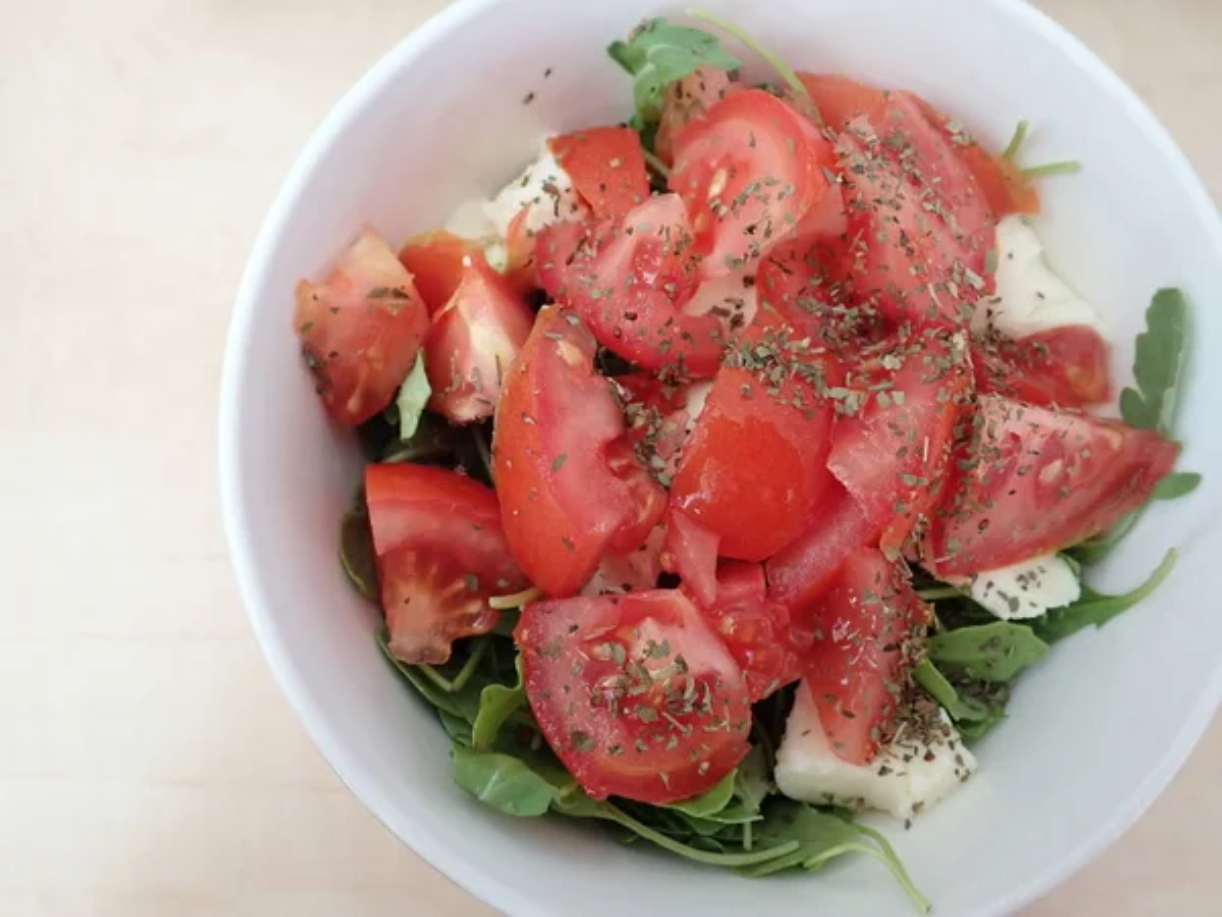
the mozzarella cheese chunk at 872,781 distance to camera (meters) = 0.276
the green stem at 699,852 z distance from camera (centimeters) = 27.3
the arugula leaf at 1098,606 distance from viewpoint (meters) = 0.281
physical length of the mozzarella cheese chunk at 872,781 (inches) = 1.2
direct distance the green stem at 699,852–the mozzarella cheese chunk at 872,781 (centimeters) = 3.0
